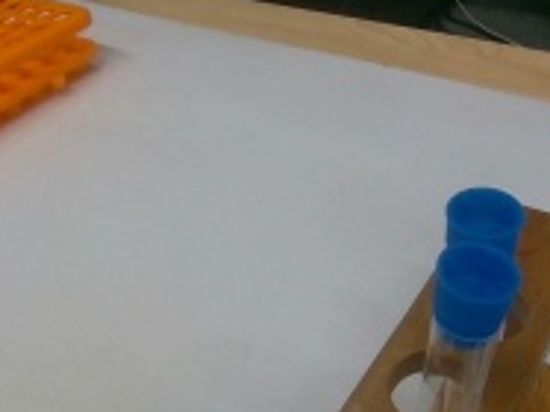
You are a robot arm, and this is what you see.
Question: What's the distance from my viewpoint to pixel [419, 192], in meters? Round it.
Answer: 0.34 m.

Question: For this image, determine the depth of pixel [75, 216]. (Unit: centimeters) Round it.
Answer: 37 cm.

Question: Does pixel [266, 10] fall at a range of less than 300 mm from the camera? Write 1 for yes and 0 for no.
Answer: 0

